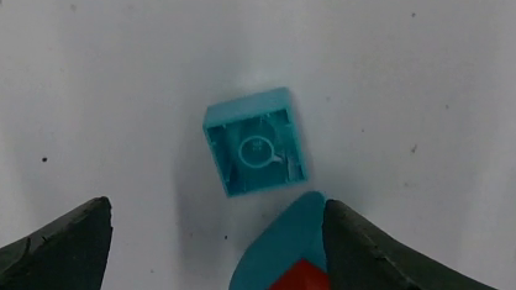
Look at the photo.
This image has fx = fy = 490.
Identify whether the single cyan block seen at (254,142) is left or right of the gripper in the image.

For the single cyan block seen at (254,142), it's right.

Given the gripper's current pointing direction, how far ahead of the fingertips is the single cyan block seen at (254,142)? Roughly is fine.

3 centimetres from the fingertips.

